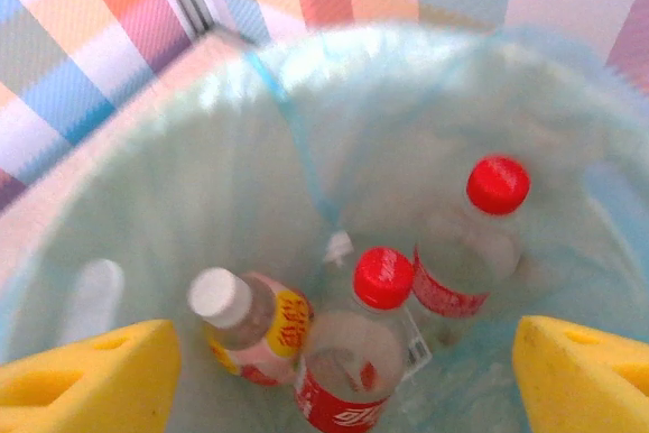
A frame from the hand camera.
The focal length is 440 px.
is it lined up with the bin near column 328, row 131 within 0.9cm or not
No

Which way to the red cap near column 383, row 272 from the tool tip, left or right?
Right, as far as I can tell.

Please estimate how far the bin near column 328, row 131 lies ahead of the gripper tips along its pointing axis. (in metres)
Something like 0.176m.

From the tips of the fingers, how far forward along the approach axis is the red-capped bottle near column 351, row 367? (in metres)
Still 0.106m.

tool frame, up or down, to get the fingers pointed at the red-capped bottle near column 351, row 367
Go down.

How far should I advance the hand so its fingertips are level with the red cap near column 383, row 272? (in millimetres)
108mm.

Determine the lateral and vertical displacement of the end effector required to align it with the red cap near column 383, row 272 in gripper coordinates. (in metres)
Go 0.021m to the right and 0.068m down.

